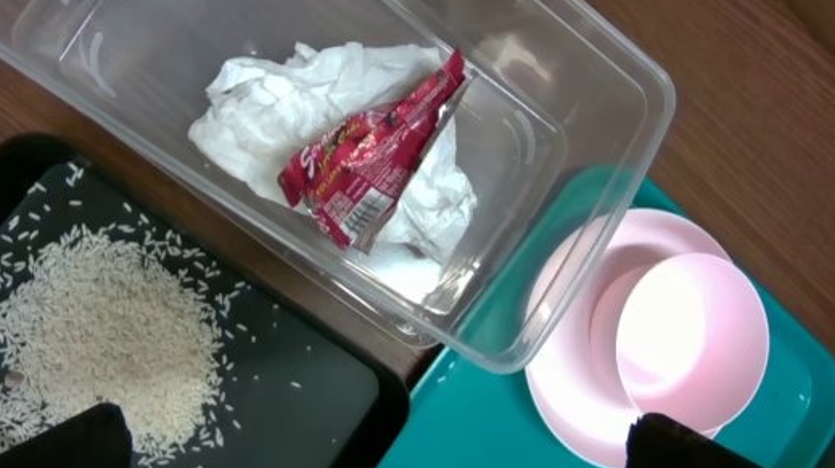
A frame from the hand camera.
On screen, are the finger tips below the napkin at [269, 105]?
Yes.
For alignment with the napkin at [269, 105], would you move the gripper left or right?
For the napkin at [269, 105], it's left.
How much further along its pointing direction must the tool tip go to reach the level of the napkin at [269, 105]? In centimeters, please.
Roughly 23.4 cm ahead of the tips.
